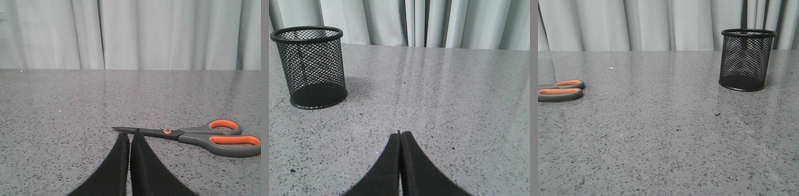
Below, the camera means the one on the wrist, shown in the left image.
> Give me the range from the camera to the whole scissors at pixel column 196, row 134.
27.7cm.
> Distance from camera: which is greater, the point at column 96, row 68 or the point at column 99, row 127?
The point at column 96, row 68.
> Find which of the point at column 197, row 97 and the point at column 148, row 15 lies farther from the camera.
The point at column 148, row 15.
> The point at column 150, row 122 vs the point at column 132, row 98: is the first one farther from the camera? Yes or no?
No.
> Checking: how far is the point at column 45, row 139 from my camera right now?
27.9cm.
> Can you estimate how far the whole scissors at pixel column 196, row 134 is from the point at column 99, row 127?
14.1cm.
